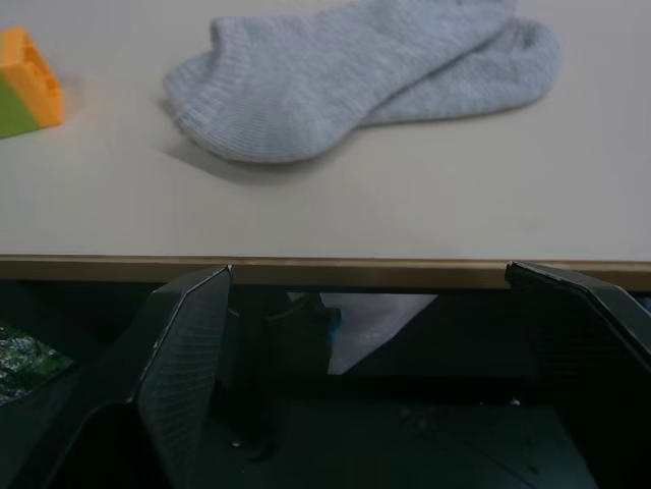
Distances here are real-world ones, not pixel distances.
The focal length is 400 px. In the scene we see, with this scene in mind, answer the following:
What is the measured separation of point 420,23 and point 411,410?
2.631 ft

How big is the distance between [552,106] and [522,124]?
0.071ft

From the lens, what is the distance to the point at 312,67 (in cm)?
19.4

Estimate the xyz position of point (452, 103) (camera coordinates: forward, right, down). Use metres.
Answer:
(0.185, 0.059, -0.065)

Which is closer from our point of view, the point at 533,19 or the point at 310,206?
the point at 310,206

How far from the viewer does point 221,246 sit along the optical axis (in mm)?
156

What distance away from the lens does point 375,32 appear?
219mm

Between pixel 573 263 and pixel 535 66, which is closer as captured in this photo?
pixel 573 263

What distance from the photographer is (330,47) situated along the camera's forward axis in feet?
0.678

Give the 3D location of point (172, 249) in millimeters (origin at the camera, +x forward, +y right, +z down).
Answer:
(157, -60, 2)

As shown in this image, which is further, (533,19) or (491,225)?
(533,19)

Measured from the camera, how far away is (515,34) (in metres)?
0.220

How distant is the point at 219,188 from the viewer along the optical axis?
171 mm

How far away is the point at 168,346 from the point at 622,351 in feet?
0.237

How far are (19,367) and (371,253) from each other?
97.7cm

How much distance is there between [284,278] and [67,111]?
0.505ft

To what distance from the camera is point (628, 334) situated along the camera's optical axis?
6.3cm

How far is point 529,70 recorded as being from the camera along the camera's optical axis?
201mm

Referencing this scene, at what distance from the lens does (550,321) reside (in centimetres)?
8.3

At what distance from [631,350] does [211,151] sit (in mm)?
168

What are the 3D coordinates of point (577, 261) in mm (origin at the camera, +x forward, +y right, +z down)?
(144, 92, 7)
